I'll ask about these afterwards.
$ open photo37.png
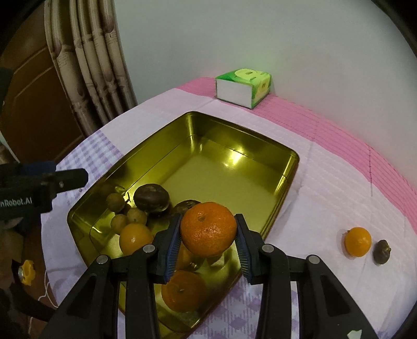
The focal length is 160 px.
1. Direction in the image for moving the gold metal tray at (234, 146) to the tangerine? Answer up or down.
Down.
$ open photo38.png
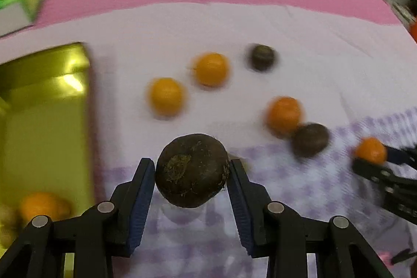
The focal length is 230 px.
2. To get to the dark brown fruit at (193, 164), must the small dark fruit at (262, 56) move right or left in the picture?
Left.
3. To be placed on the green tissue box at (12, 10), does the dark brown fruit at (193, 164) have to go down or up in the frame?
Up.
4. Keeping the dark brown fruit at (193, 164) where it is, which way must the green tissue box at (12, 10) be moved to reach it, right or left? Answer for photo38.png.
Right.
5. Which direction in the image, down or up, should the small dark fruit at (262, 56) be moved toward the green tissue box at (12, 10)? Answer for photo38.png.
Up.
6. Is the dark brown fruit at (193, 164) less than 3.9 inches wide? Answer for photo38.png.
Yep.
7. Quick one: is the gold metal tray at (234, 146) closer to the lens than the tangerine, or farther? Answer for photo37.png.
Farther.
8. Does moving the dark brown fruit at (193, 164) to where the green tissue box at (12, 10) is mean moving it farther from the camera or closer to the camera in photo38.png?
Farther.
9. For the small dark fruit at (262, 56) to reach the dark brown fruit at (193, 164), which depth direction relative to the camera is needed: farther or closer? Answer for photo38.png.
Closer.
